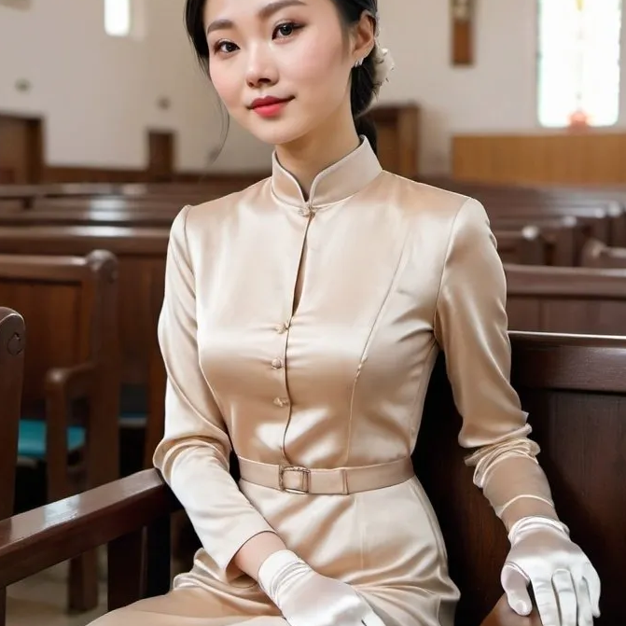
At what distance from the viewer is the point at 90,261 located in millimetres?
2425

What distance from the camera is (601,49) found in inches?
606

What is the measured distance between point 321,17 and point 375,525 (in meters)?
0.60

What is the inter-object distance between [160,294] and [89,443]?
64 cm

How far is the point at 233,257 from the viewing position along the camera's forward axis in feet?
4.76

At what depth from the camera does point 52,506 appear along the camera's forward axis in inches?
54.8

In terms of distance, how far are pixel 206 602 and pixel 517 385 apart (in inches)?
18.7

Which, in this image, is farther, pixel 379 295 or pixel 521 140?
pixel 521 140

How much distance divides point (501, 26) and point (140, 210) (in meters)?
11.6

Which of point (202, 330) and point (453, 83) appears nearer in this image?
point (202, 330)

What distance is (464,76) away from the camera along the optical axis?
16016 millimetres

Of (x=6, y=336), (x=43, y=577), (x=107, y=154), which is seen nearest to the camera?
(x=6, y=336)

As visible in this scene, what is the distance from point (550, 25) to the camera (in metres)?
15.6

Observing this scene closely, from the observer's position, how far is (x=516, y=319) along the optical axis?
7.37ft

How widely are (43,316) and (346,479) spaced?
4.47 feet

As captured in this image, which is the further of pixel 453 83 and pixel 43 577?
pixel 453 83

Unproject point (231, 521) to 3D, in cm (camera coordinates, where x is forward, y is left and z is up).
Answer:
(136, 10, -24)

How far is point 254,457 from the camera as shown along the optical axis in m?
1.43

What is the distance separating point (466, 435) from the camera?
4.59 feet

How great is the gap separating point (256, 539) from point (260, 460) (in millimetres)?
118

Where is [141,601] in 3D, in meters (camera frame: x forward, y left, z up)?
(1.35, 0.20, -0.34)

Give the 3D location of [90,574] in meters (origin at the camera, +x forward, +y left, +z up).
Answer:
(2.79, 0.53, -0.63)

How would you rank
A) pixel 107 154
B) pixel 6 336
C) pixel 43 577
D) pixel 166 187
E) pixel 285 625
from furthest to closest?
pixel 107 154, pixel 166 187, pixel 43 577, pixel 6 336, pixel 285 625
